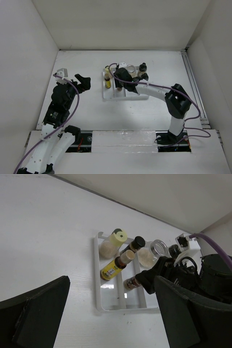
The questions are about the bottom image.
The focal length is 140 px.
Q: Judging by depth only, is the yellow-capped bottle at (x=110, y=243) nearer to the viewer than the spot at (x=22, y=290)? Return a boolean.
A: false
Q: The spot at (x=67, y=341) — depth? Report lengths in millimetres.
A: 339
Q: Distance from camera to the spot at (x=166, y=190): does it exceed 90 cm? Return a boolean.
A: false
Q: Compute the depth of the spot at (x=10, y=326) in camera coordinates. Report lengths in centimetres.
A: 6.8
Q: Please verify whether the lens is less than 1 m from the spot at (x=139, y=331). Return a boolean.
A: true
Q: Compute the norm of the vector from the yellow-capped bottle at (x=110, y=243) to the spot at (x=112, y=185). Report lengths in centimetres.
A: 31.5
